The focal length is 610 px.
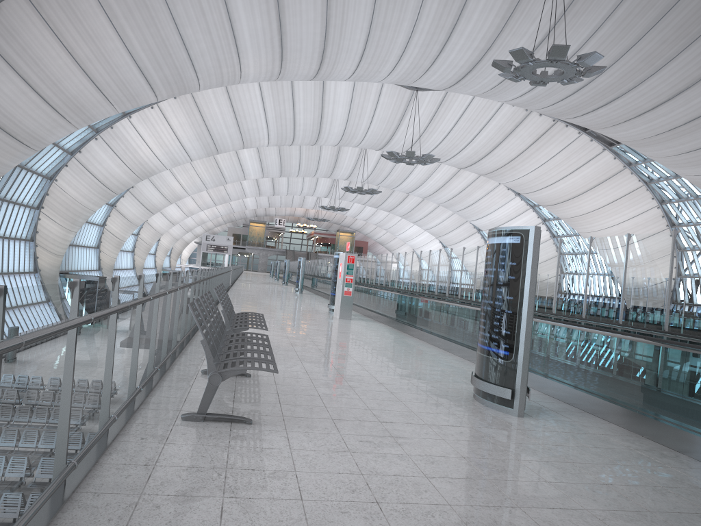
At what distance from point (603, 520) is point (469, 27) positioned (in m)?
26.6

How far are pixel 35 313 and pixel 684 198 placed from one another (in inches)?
1923

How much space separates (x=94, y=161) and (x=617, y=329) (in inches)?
1583

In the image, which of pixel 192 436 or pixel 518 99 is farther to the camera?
pixel 518 99

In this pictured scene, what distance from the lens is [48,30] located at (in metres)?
23.0

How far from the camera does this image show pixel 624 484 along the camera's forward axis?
13.4 ft

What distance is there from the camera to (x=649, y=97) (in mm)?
30069

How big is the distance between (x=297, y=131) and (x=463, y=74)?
17842 mm

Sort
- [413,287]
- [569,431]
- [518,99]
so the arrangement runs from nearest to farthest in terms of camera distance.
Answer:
[569,431] < [413,287] < [518,99]

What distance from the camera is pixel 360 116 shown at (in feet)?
145

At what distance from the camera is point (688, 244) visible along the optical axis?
7.57 metres

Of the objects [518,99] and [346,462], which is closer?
[346,462]

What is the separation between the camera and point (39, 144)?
28472 millimetres

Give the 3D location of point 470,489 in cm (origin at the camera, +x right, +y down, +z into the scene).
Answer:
(73, 138, 369)

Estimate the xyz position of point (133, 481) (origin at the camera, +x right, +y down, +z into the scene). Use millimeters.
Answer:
(-1180, 1184, 3297)

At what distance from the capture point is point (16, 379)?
2.44 meters

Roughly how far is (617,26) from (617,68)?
271cm

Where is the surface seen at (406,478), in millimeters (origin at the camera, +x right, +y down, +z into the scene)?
(352, 1341, 3781)

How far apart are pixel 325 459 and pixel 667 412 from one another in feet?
11.0

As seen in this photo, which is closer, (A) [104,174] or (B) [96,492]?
(B) [96,492]

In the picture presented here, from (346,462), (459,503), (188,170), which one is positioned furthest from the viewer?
(188,170)

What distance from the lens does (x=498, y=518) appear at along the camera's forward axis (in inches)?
129

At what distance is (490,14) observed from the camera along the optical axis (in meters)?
26.1
